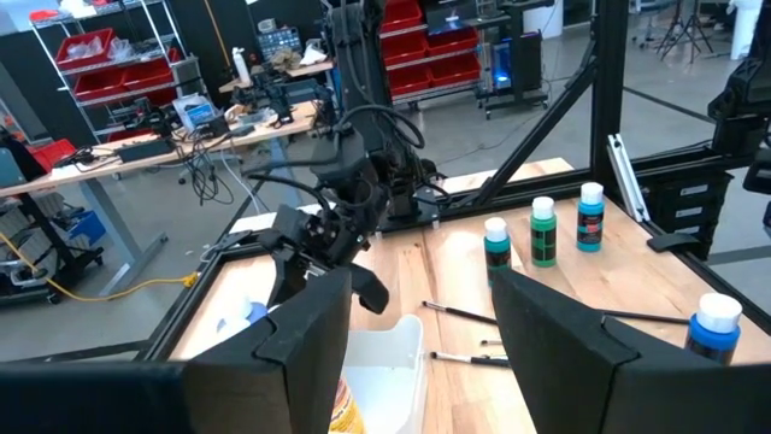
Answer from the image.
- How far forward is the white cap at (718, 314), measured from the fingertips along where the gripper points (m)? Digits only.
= 0.178
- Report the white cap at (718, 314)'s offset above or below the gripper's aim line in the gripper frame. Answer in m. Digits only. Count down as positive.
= 0.126
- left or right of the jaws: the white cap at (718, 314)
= right
